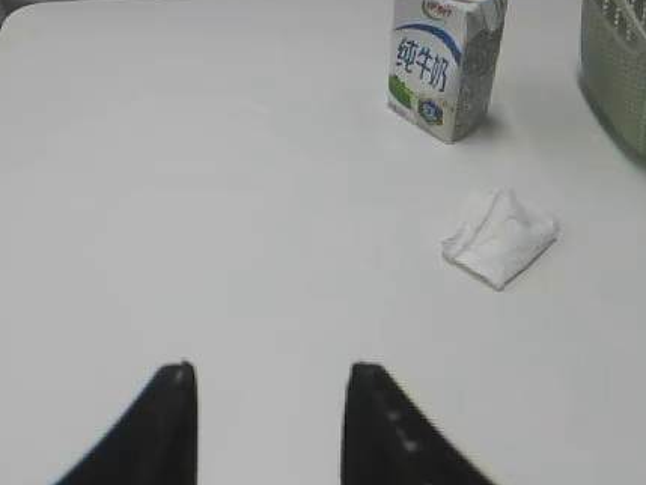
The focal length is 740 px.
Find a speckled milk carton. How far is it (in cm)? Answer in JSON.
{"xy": [449, 48], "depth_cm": 44.7}
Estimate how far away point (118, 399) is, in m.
0.388
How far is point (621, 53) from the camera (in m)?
0.449
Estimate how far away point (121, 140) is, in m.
0.535
